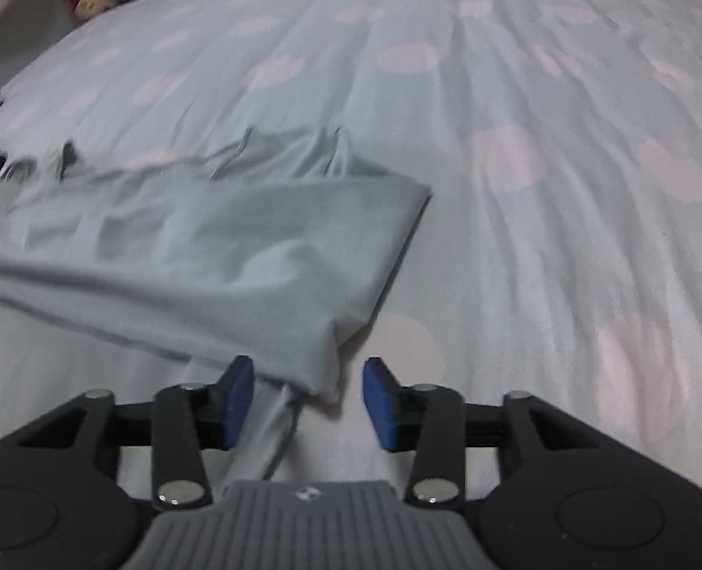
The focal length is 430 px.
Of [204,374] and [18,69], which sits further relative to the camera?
[18,69]

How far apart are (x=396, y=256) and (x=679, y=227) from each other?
0.660ft

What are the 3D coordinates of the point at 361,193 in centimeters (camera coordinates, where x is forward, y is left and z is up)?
(26.4, -0.7, 5.6)

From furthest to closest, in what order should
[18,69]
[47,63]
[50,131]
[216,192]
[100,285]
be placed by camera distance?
[18,69], [47,63], [50,131], [216,192], [100,285]

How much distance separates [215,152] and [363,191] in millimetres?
154

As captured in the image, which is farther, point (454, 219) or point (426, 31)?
point (426, 31)

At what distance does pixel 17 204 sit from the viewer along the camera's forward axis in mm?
342

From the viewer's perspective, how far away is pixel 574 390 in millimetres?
188

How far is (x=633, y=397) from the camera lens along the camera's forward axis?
179mm

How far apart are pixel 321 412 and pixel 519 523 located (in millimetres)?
157

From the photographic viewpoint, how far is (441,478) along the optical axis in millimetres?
63

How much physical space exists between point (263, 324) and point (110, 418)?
5.22 inches

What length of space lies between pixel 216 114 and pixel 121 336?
9.88 inches

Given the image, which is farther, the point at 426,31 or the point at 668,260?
the point at 426,31

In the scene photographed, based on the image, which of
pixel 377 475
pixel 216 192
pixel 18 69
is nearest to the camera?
pixel 377 475

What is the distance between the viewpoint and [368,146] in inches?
12.49

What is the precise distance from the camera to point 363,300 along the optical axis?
0.23m

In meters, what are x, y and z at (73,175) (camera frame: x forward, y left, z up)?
(0.361, 0.276, 0.109)

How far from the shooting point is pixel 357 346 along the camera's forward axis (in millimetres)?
220

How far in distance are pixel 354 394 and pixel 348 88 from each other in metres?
0.29

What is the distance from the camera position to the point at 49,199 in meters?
0.34

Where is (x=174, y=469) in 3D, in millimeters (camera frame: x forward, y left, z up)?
(62, 28, -30)

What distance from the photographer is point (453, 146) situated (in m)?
0.30
